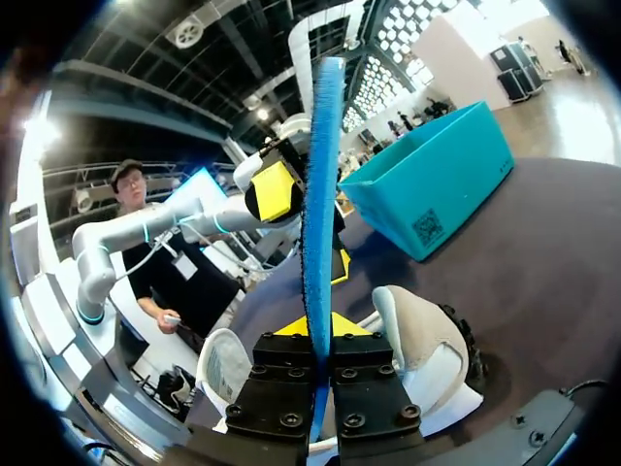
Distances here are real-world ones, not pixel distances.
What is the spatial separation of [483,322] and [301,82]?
24.442 feet

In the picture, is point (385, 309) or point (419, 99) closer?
point (385, 309)

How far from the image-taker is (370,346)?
7.5 cm

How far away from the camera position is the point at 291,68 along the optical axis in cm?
478.0

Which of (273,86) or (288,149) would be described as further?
(273,86)

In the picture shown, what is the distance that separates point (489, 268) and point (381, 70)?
27.981 ft

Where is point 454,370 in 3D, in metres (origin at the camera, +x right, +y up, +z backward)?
(0.066, -0.067, -0.072)

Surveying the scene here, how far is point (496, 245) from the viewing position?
0.624 feet

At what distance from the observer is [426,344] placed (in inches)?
3.02

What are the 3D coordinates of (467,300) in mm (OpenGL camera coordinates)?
(153, -66, -173)

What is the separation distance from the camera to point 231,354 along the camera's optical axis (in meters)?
0.118

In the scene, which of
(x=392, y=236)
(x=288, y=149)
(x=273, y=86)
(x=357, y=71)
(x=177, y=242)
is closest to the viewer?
(x=288, y=149)

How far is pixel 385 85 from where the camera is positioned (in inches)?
231.29

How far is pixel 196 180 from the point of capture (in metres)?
1.652

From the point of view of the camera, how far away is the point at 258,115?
604.0 cm

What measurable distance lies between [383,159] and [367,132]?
7.389m

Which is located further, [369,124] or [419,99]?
[369,124]

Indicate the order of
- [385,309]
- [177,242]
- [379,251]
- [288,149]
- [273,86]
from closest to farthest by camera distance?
1. [385,309]
2. [288,149]
3. [379,251]
4. [177,242]
5. [273,86]

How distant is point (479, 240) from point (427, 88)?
7.687 meters

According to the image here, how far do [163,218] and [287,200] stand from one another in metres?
0.605

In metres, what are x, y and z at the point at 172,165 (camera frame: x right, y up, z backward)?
(-4.875, 2.349, -4.913)

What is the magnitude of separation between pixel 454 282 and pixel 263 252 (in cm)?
285.8

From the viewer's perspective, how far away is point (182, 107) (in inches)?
151.65
